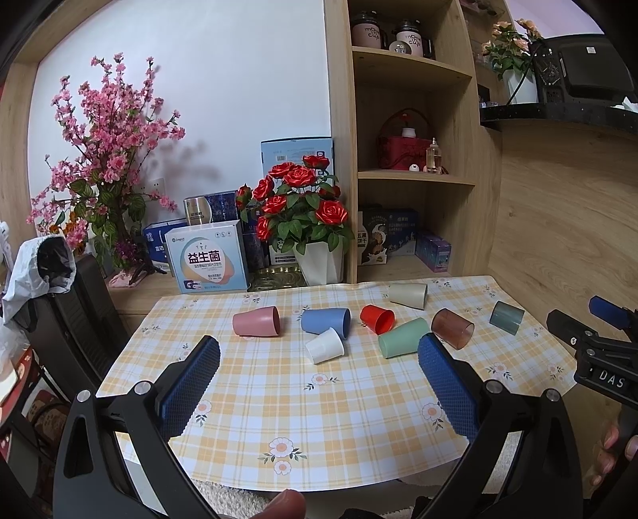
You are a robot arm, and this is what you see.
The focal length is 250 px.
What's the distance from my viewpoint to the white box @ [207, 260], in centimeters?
78.1 cm
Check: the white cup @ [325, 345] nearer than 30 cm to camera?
no
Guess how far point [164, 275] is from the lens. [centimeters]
96.7 cm
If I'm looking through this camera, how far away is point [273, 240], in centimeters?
69.2 cm
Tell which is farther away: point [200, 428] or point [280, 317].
point [280, 317]
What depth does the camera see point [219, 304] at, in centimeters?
70.8 cm
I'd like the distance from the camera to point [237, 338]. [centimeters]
56.6 cm
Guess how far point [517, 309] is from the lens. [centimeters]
48.1 cm
